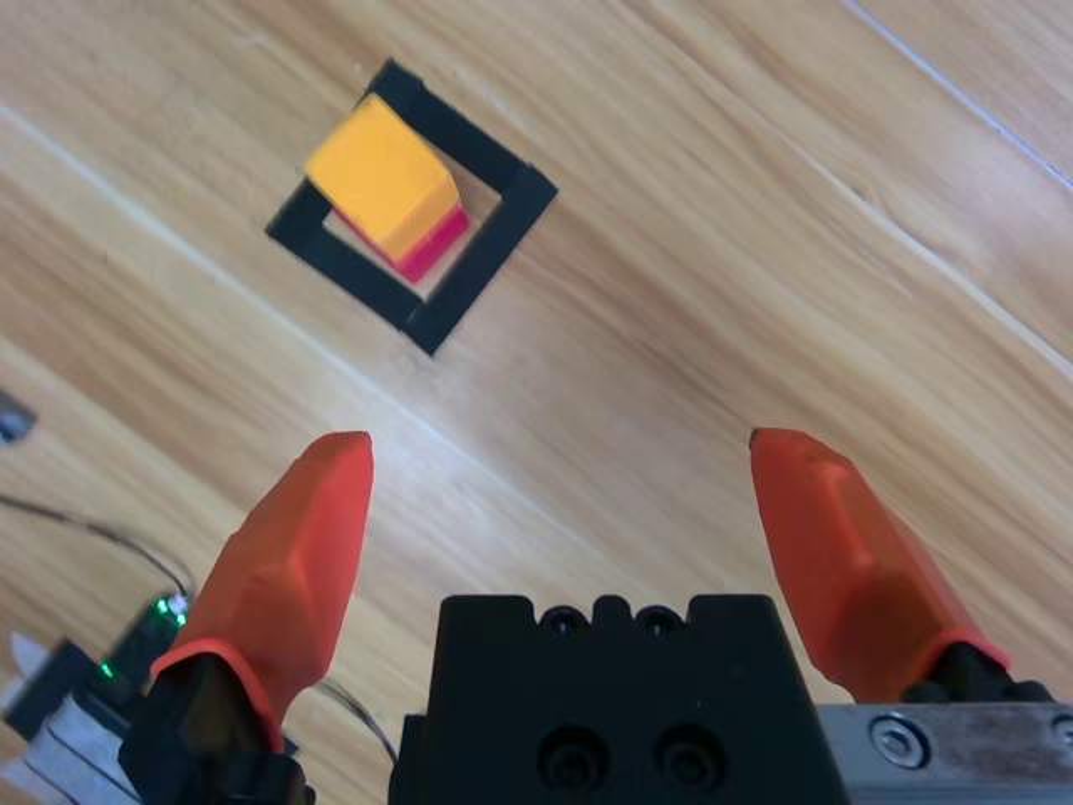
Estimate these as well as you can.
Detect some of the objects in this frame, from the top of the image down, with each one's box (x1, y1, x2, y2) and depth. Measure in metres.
- black square frame: [267, 59, 557, 356], 0.317 m
- orange block: [307, 94, 459, 262], 0.238 m
- red block: [335, 205, 469, 283], 0.296 m

